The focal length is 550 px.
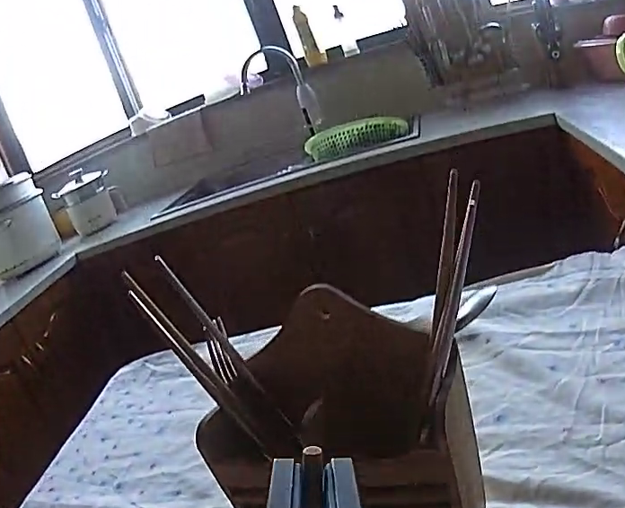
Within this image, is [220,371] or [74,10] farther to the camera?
[74,10]

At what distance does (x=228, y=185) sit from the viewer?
1.77 meters

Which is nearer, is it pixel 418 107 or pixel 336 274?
pixel 336 274

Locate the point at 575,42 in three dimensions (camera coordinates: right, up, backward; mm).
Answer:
(818, 691, -1517)

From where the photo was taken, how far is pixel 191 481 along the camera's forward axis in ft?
1.56

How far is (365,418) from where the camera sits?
0.974ft

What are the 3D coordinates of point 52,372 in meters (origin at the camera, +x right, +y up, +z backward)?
(-0.716, -0.310, -1.374)

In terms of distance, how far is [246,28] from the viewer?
1982 mm

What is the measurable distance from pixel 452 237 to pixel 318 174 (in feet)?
3.70

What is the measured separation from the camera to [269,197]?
1430 mm

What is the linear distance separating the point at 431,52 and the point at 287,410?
1450 mm

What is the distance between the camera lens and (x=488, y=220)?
4.400 feet

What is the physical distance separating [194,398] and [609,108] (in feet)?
3.49

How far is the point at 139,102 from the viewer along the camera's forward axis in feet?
7.07

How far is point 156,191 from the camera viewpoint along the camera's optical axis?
81.07 inches

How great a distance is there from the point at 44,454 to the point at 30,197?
815 millimetres

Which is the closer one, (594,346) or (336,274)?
(594,346)

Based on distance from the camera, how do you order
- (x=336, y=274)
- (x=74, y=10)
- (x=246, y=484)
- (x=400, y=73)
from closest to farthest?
(x=246, y=484), (x=336, y=274), (x=400, y=73), (x=74, y=10)

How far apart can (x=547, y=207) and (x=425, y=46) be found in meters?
0.61

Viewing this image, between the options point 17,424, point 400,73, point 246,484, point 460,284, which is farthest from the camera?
point 400,73

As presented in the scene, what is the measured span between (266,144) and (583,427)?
166.0 cm

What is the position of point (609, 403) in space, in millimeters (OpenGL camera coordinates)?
(237, -111, -382)

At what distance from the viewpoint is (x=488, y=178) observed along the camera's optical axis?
51.22 inches
